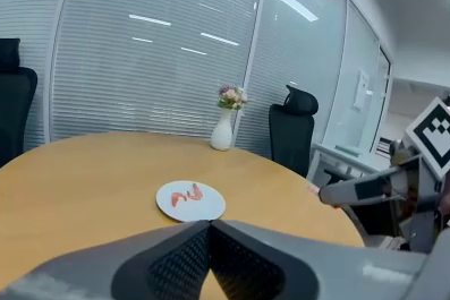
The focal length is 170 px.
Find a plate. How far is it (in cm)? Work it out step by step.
Pixel: (190, 202)
Opposite edges: (156, 201), (225, 201)
Span in pixels = 225 − 156 = 69 px
Actual span ≈ 15.2 cm
Depth = focal length × actual span ÷ span in pixels = 170 × 15.2 ÷ 69 = 37.4 cm
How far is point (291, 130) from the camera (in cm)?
103.0
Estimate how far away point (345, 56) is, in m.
1.318
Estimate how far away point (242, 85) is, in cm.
102.6
